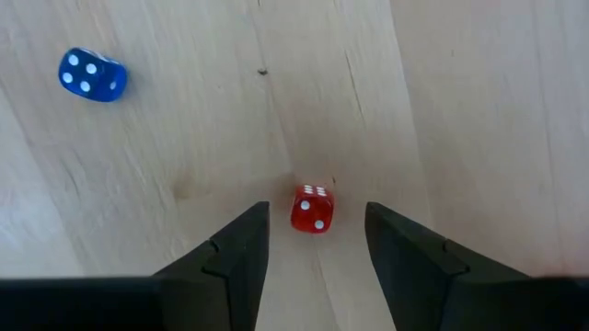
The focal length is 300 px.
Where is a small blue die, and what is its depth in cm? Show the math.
Pixel: (92, 74)
Opposite edges: (84, 96), (100, 55)
Size in the image = sqrt((100 - 84)^2 + (96 - 55)^2) = 44 px
True size: about 1.4 cm
Depth = focal length * true size / size in the image = 300 * 1.4 / 44 = 9.5 cm
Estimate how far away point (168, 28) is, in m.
0.097
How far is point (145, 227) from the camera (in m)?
0.112
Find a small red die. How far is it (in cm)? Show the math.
Pixel: (313, 209)
Opposite edges: (309, 233), (316, 185)
Size in the image = sqrt((316 - 309)^2 + (233 - 185)^2) = 49 px
True size: about 1.7 cm
Depth = focal length * true size / size in the image = 300 * 1.7 / 49 = 10.4 cm
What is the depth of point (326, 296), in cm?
11.7
